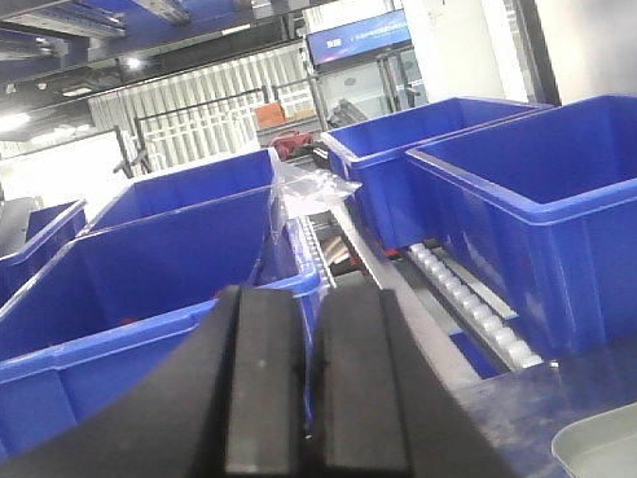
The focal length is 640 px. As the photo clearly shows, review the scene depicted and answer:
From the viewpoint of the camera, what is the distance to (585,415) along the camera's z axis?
58.2cm

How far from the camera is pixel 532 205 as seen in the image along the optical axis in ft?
2.026

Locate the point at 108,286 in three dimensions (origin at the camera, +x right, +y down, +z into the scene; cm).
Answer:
(-41.5, 9.4, 125.1)

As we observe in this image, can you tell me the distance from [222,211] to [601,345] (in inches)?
27.64

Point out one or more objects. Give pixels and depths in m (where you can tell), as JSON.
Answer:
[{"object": "blue bins", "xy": [536, 215], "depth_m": 0.597}, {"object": "blue screen", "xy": [357, 36]}]

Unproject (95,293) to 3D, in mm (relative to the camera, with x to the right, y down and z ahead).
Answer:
(-434, 105, 1236)

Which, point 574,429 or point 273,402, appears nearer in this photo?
point 273,402

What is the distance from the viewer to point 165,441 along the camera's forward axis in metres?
0.073

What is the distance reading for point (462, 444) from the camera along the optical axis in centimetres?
7.9

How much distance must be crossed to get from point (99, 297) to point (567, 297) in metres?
0.913

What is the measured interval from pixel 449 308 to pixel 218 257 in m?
0.478

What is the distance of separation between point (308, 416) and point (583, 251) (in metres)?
0.570

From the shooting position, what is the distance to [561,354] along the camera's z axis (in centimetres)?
65.1

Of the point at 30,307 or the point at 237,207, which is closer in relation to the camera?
the point at 30,307

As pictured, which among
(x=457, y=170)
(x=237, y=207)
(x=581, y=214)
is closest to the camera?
(x=581, y=214)

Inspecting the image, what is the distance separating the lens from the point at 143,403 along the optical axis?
0.081 m

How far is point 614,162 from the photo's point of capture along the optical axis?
38.72 inches

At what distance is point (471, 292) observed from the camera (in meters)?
0.838
